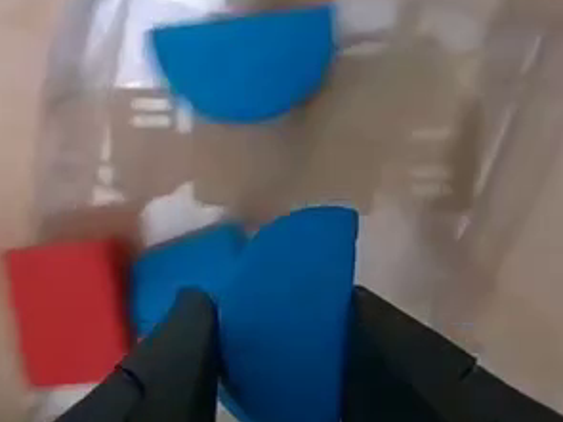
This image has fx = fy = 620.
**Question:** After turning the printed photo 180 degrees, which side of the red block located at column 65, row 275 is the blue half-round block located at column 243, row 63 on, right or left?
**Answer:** left

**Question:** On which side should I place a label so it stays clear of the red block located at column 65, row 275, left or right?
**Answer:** right

